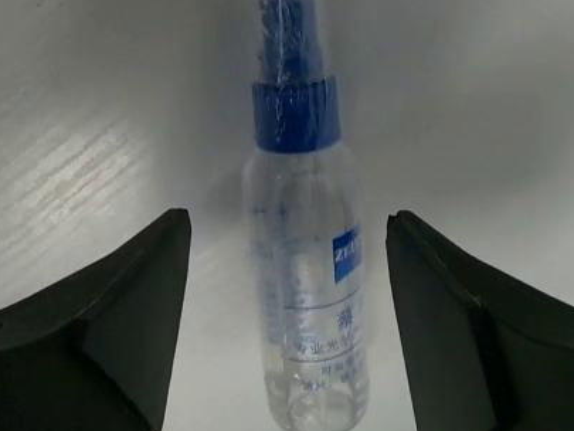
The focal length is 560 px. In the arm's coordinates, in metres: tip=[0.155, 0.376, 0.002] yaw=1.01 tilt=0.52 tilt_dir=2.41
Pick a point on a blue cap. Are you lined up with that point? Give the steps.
Blue cap: at (296, 108)
Where the gripper would land: (286, 221)
Gap right in the picture ≈ 0.003 m
Gap up in the picture ≈ 0.031 m
Picture right, in the arm's axes = (cos(yaw), sin(yaw)) = (cos(1.01), sin(1.01)) = (0.532, 0.847)
Picture up, in the arm's axes = (-sin(yaw), cos(yaw)) = (-0.847, 0.532)
Move = gap right × picture right + gap up × picture up = 0.003 × (0.532, 0.847) + 0.031 × (-0.847, 0.532) = (-0.025, 0.019) m
Goal = tip + move = (0.155, 0.376) + (-0.025, 0.019) = (0.130, 0.395) m
Distance to move = √((-0.025)² + 0.019²) = 0.031 m
Lined up (within 0.02 m)? 0.031 ≥ 0.02, so no
